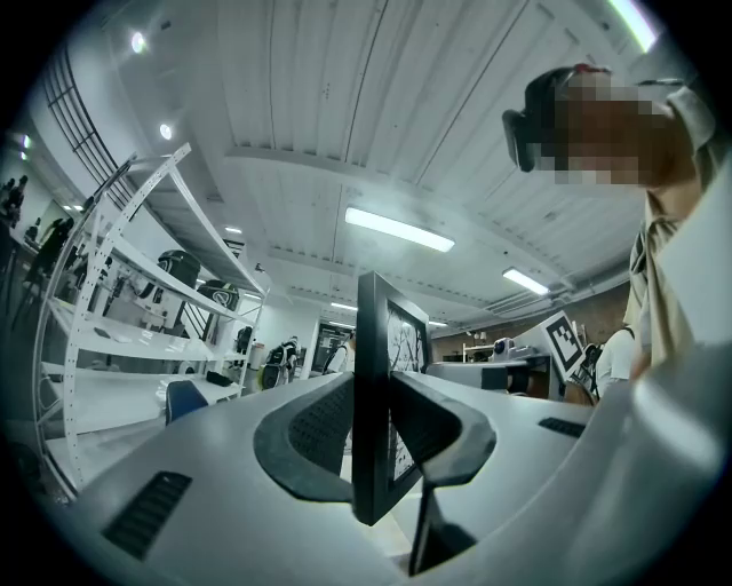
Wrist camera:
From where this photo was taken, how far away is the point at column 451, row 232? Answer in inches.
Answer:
83.4in
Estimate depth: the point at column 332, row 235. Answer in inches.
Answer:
100.1in
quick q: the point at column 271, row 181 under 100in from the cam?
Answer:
Yes
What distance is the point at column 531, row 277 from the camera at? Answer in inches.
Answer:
81.8in
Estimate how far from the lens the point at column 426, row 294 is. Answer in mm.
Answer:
3644mm
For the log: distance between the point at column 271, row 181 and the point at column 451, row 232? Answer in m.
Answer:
2.337m
